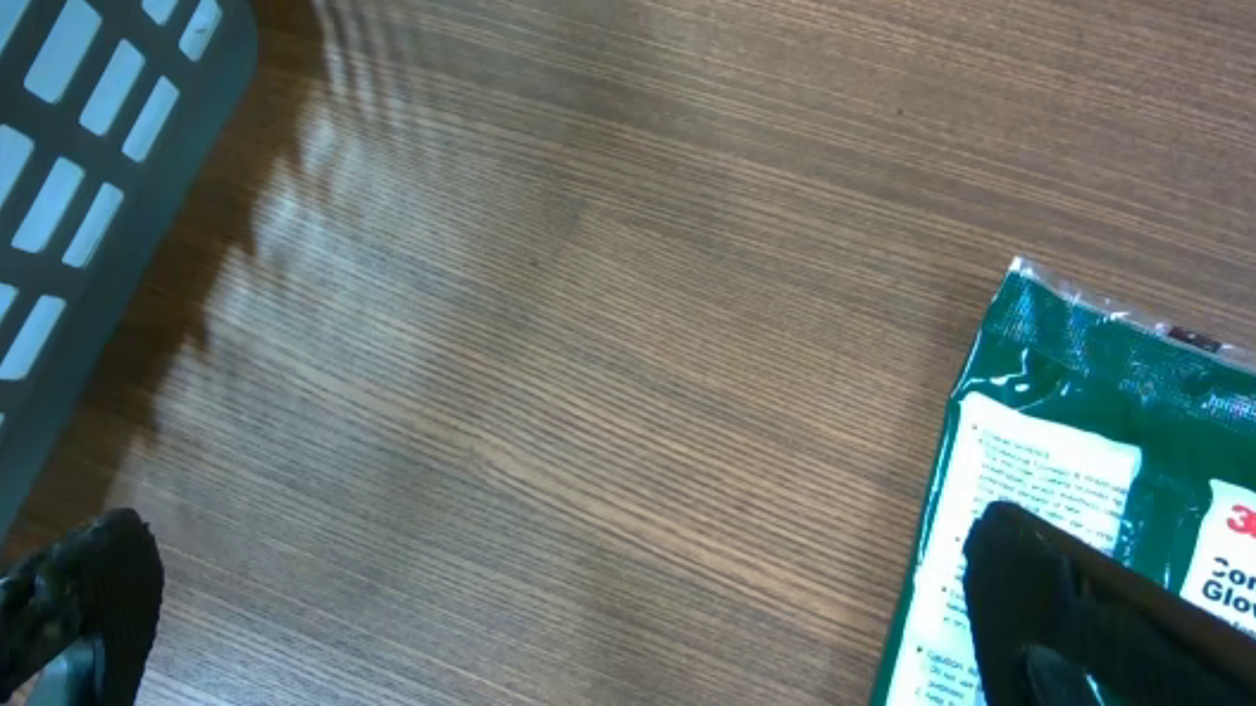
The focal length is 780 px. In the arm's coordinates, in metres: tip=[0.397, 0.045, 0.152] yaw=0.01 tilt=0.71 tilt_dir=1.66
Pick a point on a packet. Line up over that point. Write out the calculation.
Packet: at (1126, 428)
Spot straight below the gripper: (595, 506)
Error right in the image ≈ 0.163 m
Error up in the image ≈ 0.025 m
Image right, in the arm's axes = (cos(yaw), sin(yaw)) = (cos(0.01), sin(0.01)) = (1.000, 0.010)
Image up, in the arm's axes = (-sin(yaw), cos(yaw)) = (-0.010, 1.000)
Move = error right × image right + error up × image up = 0.163 × (1.000, 0.010) + 0.025 × (-0.010, 1.000) = (0.163, 0.027) m
Target = tip + move = (0.397, 0.045) + (0.163, 0.027) = (0.560, 0.072) m
Distance to move = √(0.163² + 0.027²) = 0.165 m
Lined up already (within 0.02 m)? 0.165 ≥ 0.02, so no
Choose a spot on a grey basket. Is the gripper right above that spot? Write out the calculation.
Grey basket: at (29, 25)
Spot straight below the gripper: (595, 506)
Error right in the image ≈ -0.131 m
Error up in the image ≈ 0.110 m
Image right, in the arm's axes = (cos(yaw), sin(yaw)) = (cos(0.01), sin(0.01)) = (1.000, 0.010)
Image up, in the arm's axes = (-sin(yaw), cos(yaw)) = (-0.010, 1.000)
Move = error right × image right + error up × image up = -0.131 × (1.000, 0.010) + 0.110 × (-0.010, 1.000) = (-0.132, 0.109) m
Target = tip + move = (0.397, 0.045) + (-0.132, 0.109) = (0.265, 0.154) m
Distance to move = √((-0.132)² + 0.109²) = 0.171 m
Lined up (within 0.02 m)? 0.171 ≥ 0.02, so no
